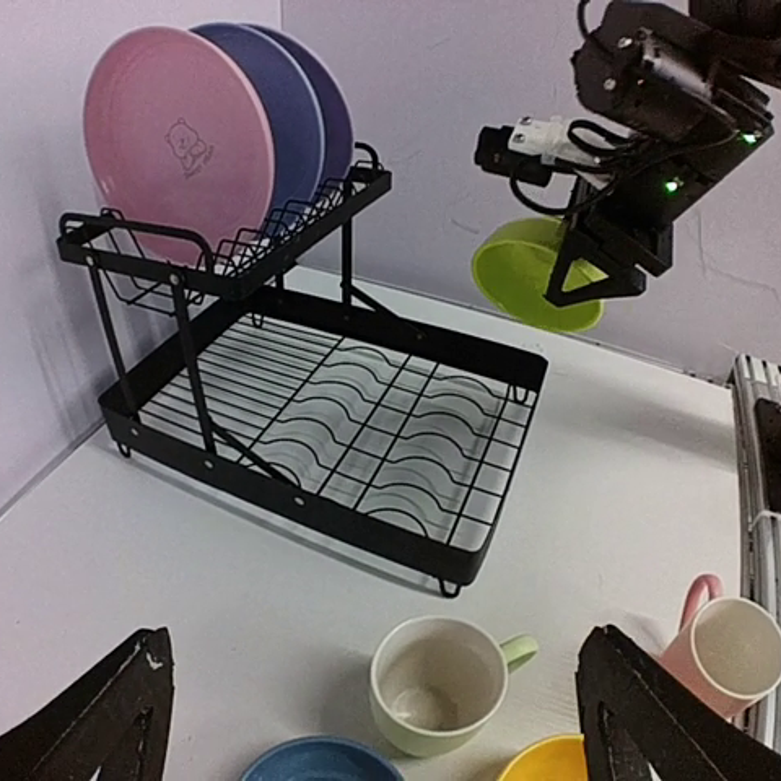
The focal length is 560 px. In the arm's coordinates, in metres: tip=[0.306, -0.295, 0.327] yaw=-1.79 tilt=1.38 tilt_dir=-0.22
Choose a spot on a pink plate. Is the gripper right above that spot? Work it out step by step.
Pink plate: pixel (176, 122)
Going straight down, the gripper lands: below the image
Error right in the image ≈ -0.156 m
Error up in the image ≈ 0.376 m
Image right, in the arm's axes = (cos(yaw), sin(yaw)) = (cos(-1.79), sin(-1.79)) = (-0.217, -0.976)
Image up, in the arm's axes = (-sin(yaw), cos(yaw)) = (0.976, -0.217)
Move = error right · image right + error up · image up = -0.156 · (-0.217, -0.976) + 0.376 · (0.976, -0.217) = (0.401, 0.071) m
Goal = tip + move = (0.306, -0.295) + (0.401, 0.071) = (0.707, -0.224) m
Distance to move = √(0.401² + 0.071²) = 0.407 m
Lined up (within 0.02 m)? 0.407 ≥ 0.02, so no
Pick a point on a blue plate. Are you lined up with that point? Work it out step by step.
Blue plate: pixel (306, 757)
Going straight down, the gripper lands: below the image
Error right in the image ≈ -0.041 m
Error up in the image ≈ 0.056 m
Image right, in the arm's axes = (cos(yaw), sin(yaw)) = (cos(-1.79), sin(-1.79)) = (-0.217, -0.976)
Image up, in the arm's axes = (-sin(yaw), cos(yaw)) = (0.976, -0.217)
Move = error right · image right + error up · image up = -0.041 · (-0.217, -0.976) + 0.056 · (0.976, -0.217) = (0.064, 0.028) m
Goal = tip + move = (0.306, -0.295) + (0.064, 0.028) = (0.370, -0.267) m
Distance to move = √(0.064² + 0.028²) = 0.070 m
Lined up (within 0.02 m)? 0.070 ≥ 0.02, so no
